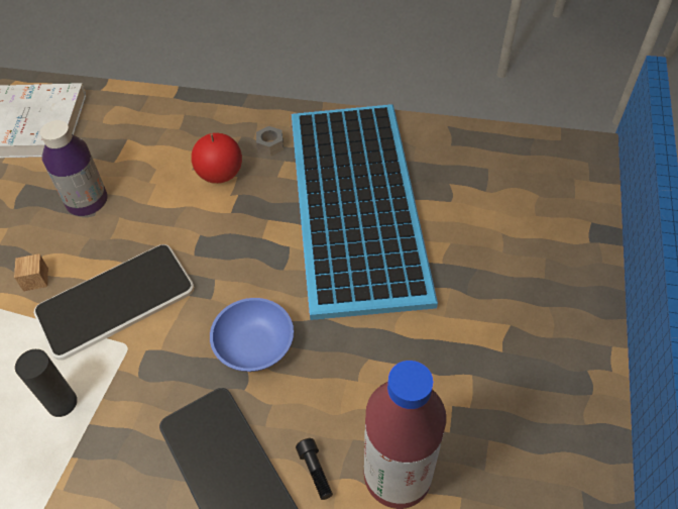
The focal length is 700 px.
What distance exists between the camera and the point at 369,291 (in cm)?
72.0

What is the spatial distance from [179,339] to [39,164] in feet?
1.088

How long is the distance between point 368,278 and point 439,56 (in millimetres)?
1752

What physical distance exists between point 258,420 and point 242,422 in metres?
0.017

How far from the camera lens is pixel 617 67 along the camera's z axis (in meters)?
2.266

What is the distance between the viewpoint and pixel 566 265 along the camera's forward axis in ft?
2.482

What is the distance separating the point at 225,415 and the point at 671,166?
19.19 inches

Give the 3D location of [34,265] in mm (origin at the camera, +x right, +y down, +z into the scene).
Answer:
(-326, 11, 736)

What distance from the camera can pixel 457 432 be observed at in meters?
0.646

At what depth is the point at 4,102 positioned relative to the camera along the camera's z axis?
0.904 m

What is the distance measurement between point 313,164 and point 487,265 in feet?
0.767

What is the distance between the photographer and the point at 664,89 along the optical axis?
0.760 m

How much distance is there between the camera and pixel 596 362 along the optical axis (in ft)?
2.256

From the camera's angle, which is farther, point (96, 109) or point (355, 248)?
point (96, 109)

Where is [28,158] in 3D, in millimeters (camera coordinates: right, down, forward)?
(-394, -123, 871)

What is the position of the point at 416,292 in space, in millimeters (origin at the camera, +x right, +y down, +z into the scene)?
(78, 38, 718)

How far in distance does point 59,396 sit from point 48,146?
272 millimetres

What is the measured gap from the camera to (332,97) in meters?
2.215

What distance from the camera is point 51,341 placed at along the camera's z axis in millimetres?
699
